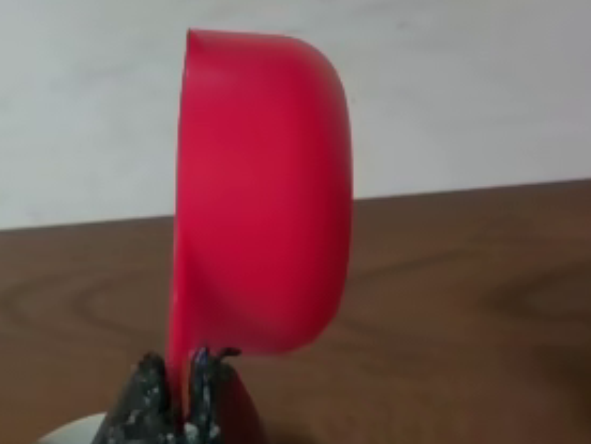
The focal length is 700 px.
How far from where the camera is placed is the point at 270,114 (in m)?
0.096

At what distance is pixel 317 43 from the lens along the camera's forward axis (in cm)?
46.8

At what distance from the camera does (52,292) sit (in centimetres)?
56.7

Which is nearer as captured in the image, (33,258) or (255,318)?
(255,318)

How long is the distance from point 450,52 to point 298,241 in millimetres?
381

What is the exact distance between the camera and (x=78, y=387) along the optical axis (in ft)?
1.519

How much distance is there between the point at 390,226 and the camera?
19.62 inches

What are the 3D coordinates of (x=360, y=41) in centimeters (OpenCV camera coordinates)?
(4.1, -11.7, 45.9)

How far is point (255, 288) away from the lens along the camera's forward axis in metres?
0.096

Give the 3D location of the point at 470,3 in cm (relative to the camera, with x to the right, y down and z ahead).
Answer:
(10.1, -12.9, 42.6)

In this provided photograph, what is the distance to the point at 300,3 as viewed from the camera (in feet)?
1.486

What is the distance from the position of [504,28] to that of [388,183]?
5.39 inches

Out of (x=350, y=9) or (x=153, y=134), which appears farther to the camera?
(x=153, y=134)

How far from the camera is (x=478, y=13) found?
428 mm

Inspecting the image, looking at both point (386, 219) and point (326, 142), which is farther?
point (386, 219)

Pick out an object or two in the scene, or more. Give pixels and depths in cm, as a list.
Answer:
- red scoop (264, 196): 9.3 cm

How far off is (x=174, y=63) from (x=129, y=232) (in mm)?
171

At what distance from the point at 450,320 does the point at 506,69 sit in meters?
0.156
